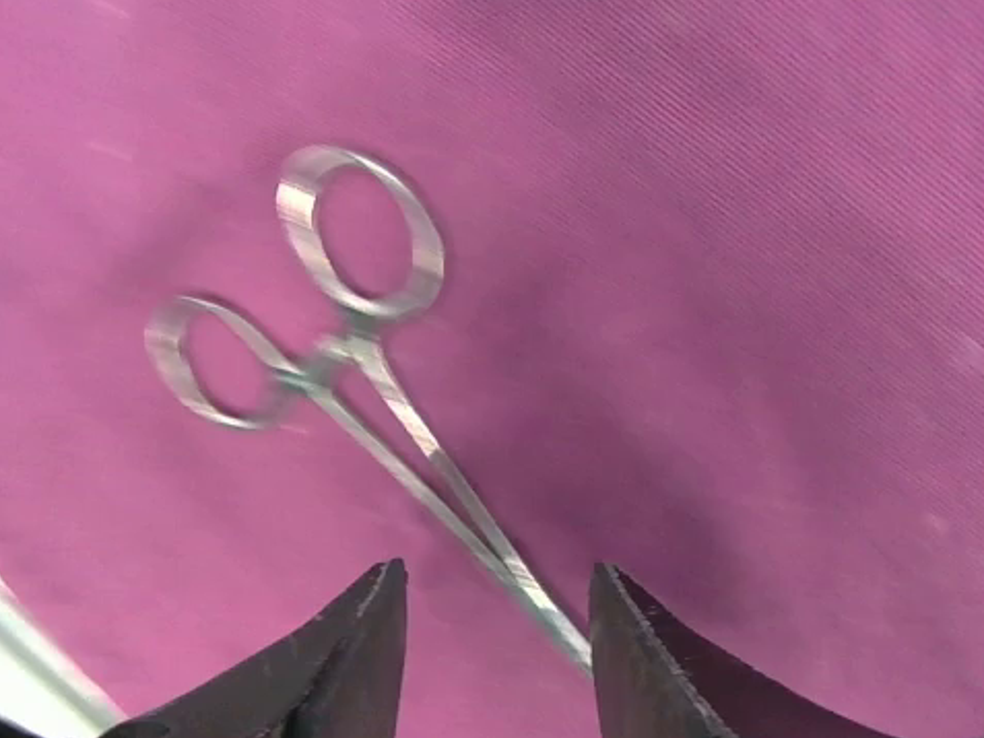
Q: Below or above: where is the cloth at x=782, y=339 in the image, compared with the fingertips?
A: The cloth at x=782, y=339 appears above the fingertips in the image.
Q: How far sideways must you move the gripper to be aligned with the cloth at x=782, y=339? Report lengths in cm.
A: 4.4 cm to the right to line up with the cloth at x=782, y=339.
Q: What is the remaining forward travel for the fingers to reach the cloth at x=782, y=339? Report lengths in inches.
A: 0.5 in more.
